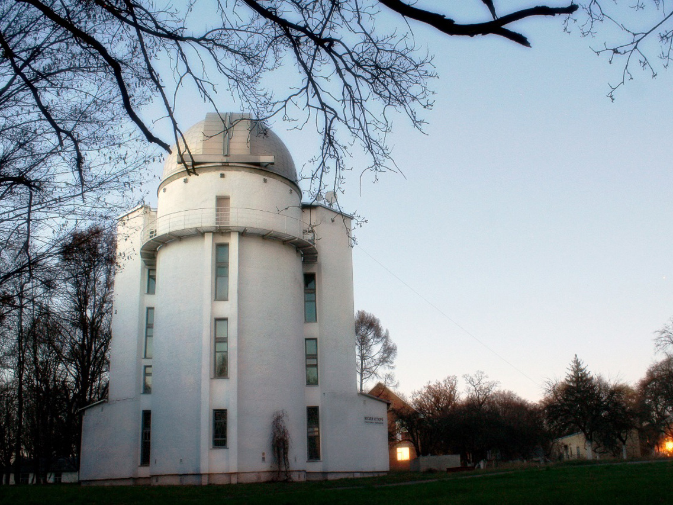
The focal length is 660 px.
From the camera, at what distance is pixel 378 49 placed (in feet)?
23.0

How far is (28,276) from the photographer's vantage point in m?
12.0

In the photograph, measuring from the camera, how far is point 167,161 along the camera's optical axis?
1248 inches

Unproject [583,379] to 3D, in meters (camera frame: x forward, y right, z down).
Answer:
(44.39, 16.66, 8.59)

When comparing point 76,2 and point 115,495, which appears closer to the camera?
point 76,2

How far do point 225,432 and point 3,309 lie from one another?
47.1ft

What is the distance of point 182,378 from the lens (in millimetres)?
26929

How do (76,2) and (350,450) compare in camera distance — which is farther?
(350,450)

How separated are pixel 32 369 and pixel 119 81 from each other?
33.6 metres

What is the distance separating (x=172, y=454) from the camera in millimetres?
26181

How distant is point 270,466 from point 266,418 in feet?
6.13

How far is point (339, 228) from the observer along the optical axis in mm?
32562

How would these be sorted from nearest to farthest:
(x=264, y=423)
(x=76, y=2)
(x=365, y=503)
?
(x=76, y=2) < (x=365, y=503) < (x=264, y=423)

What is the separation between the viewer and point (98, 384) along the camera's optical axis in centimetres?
4047

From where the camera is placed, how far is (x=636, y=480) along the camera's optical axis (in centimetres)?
1585

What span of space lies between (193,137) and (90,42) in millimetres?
23945

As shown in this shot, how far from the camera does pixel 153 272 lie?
105 ft

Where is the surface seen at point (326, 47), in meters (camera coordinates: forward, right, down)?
(6.66, -0.10, -2.07)

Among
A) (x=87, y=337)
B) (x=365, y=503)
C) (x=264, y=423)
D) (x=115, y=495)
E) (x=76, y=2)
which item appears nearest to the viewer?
(x=76, y=2)

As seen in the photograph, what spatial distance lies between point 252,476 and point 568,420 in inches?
1036

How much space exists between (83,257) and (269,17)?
7263mm

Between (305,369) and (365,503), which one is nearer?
(365,503)

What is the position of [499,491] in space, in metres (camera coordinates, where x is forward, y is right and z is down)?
(14.37, 3.57, 5.22)
